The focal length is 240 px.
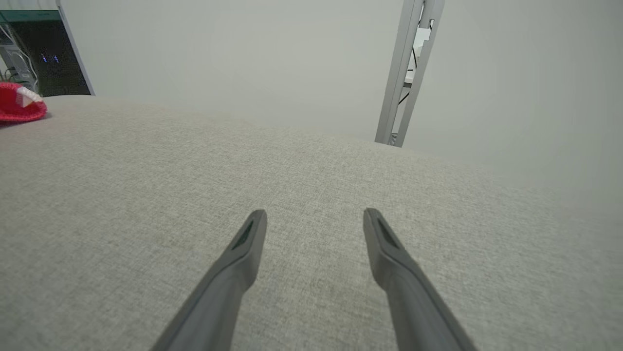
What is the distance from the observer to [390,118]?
21.56 inches

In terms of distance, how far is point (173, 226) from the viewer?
14.0cm

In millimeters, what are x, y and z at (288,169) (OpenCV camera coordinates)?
(-19, -21, 205)

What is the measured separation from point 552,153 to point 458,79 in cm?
24.3

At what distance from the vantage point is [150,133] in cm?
26.5

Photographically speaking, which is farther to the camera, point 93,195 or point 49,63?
point 49,63

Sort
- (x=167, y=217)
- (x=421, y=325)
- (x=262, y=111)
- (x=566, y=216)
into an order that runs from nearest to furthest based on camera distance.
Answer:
1. (x=421, y=325)
2. (x=167, y=217)
3. (x=566, y=216)
4. (x=262, y=111)

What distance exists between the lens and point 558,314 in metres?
0.106

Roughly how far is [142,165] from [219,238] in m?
0.122

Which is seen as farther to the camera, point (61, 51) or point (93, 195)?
point (61, 51)

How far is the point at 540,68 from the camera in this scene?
410 mm

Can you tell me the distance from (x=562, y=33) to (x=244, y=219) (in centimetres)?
59.3

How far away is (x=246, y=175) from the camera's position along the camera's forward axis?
0.194m

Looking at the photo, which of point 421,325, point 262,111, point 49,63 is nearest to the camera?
point 421,325

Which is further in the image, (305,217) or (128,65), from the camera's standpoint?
(128,65)

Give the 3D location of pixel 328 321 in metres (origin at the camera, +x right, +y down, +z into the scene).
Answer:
(0.007, 0.053, 0.099)

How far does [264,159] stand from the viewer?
220mm

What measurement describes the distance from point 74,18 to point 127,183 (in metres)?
0.961

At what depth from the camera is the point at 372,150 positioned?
266 mm

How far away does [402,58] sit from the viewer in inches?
19.02

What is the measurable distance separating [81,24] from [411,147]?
104.8cm

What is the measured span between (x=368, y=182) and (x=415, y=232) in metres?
0.062

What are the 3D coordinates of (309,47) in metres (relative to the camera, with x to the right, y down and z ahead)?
(-0.004, -0.326, 0.528)
